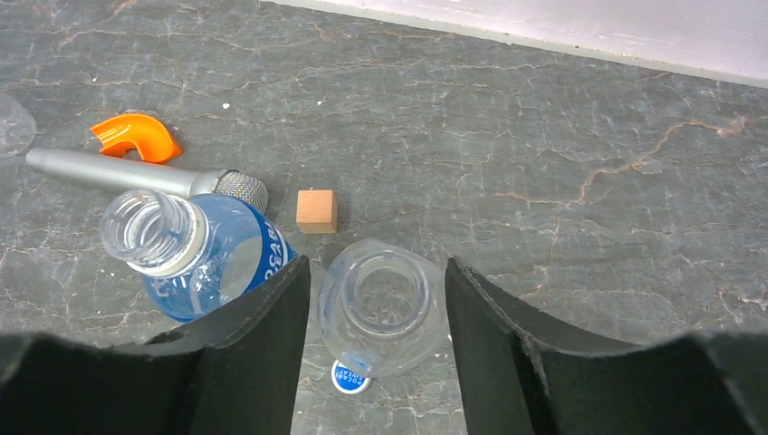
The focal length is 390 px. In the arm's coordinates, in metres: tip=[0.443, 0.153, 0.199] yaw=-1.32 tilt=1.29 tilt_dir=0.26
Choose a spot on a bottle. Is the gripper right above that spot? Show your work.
Bottle: at (204, 246)
Spot straight below the gripper: (385, 327)
Error right in the image ≈ -0.067 m
Error up in the image ≈ 0.006 m
Image right, in the arm's axes = (cos(yaw), sin(yaw)) = (cos(-1.32), sin(-1.32)) = (0.248, -0.969)
Image up, in the arm's axes = (-sin(yaw), cos(yaw)) = (0.969, 0.248)
Move = error right × image right + error up × image up = -0.067 × (0.248, -0.969) + 0.006 × (0.969, 0.248) = (-0.011, 0.066) m
Goal = tip + move = (0.443, 0.153) + (-0.011, 0.066) = (0.432, 0.219) m
Length of the move = √((-0.011)² + 0.066²) = 0.067 m
Lined up (within 0.02 m)? 0.067 ≥ 0.02, so no
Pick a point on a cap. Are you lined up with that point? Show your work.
Cap: at (350, 382)
Spot straight below the gripper: (385, 327)
Error right in the image ≈ -0.026 m
Error up in the image ≈ -0.042 m
Image right, in the arm's axes = (cos(yaw), sin(yaw)) = (cos(-1.32), sin(-1.32)) = (0.248, -0.969)
Image up, in the arm's axes = (-sin(yaw), cos(yaw)) = (0.969, 0.248)
Move = error right × image right + error up × image up = -0.026 × (0.248, -0.969) + (-0.042) × (0.969, 0.248) = (-0.047, 0.015) m
Goal = tip + move = (0.443, 0.153) + (-0.047, 0.015) = (0.396, 0.168) m
Length of the move = √((-0.047)² + 0.015²) = 0.049 m
Lined up (within 0.02 m)? 0.049 ≥ 0.02, so no
